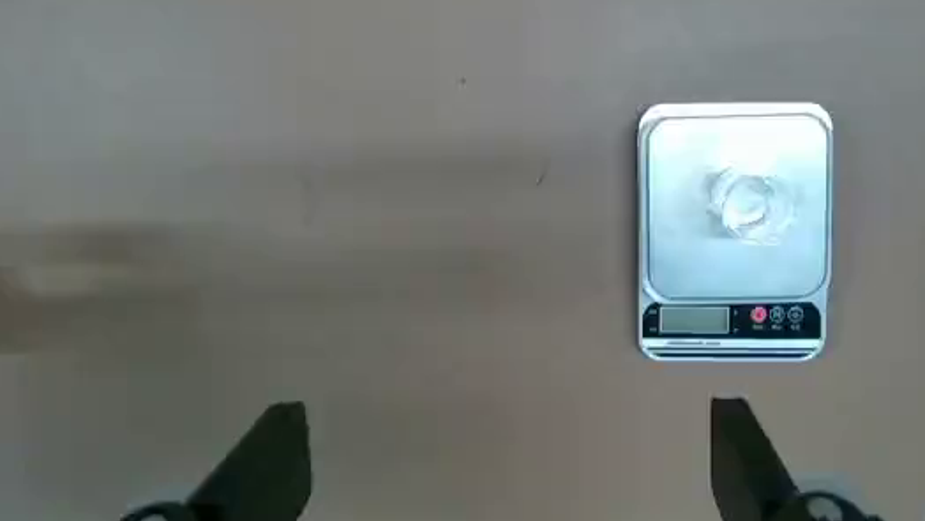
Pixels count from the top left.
the cup at <752, 200> horizontal side vs hand: right
the cup at <752, 200> approach depth from the gripper tips (centimeters): 35.6
